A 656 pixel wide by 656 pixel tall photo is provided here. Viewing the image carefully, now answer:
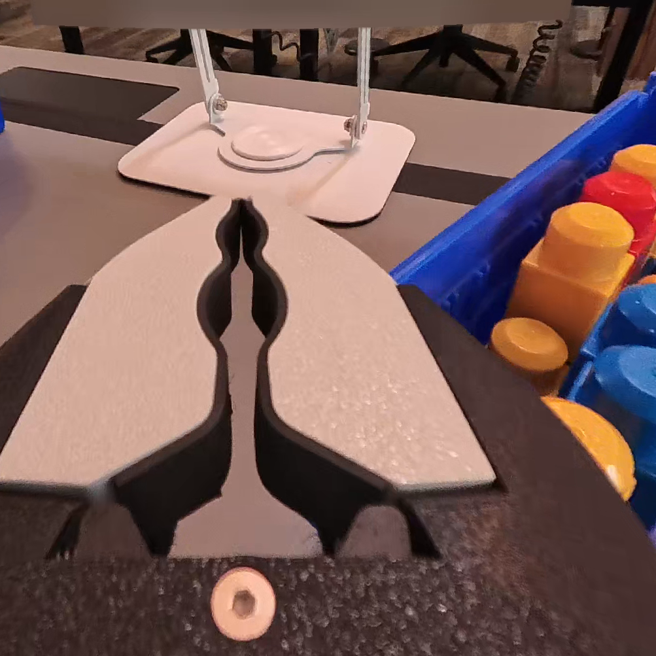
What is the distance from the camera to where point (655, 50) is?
2.24 metres

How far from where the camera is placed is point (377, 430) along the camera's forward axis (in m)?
0.07

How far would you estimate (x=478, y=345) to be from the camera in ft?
0.29

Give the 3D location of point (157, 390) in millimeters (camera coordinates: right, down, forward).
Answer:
(-25, 8, 75)

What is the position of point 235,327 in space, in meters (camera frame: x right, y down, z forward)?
(-0.054, -0.003, 0.295)

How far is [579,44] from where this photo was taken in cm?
258.7

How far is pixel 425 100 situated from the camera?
0.52 metres

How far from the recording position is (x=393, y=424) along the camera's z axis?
0.251ft

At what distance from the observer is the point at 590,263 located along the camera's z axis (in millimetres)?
210

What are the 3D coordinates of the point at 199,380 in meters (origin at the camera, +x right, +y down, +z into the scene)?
(-0.019, 0.007, 0.078)

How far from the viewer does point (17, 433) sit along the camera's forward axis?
0.07 m

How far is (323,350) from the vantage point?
0.279 ft
